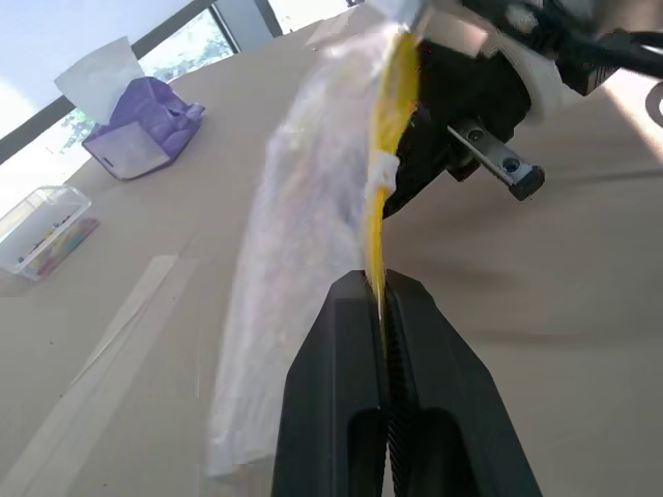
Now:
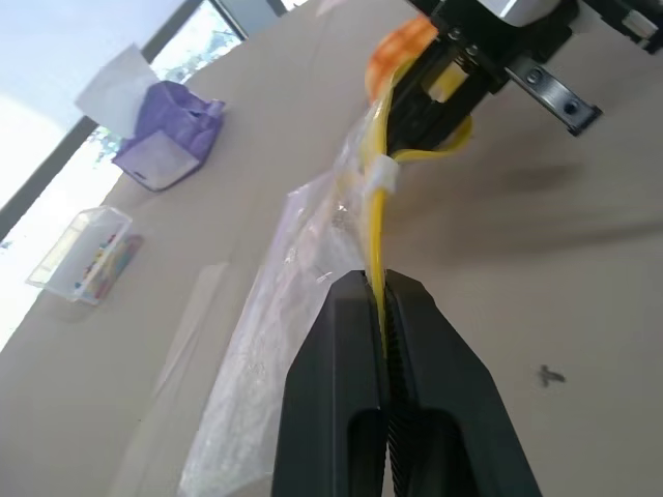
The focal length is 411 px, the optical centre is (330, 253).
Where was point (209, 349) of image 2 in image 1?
[145, 334]
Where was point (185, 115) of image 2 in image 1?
[164, 112]
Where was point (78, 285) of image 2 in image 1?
[21, 259]
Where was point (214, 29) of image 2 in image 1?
[210, 39]
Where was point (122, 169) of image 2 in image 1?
[91, 153]
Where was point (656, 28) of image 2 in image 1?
moved
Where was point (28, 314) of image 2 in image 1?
out of view
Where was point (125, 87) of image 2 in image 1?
[109, 75]
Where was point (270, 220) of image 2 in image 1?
[227, 221]
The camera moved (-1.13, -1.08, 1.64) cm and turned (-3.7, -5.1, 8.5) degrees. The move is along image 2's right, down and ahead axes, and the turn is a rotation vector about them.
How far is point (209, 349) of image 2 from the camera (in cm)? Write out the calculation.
Match in image 1: (145, 334)
Lens distortion: small
Without the rotation = (145, 334) rotated by (3.7, 5.1, -8.5) degrees = (200, 327)
Shift in y = 327 − 349 = -22 px
Pixels from centre = 327 − 253 = 74 px
Depth = (focal length × move down − pixels from centre × move ahead) ÷ shift = (411 × (-1.08) − 74 × 1.64) ÷ (-22) = (-443.88 − 121.36) ÷ (-22) = -565.24 ÷ (-22) = 25.7 cm
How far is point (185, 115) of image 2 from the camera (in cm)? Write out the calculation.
Match in image 1: (164, 112)
Lens distortion: small
Without the rotation = (164, 112) rotated by (3.7, 5.1, -8.5) degrees = (181, 110)
Shift in y = 110 − 115 = -5 px, too small to triangulate
Depth ≈ 44.7 cm
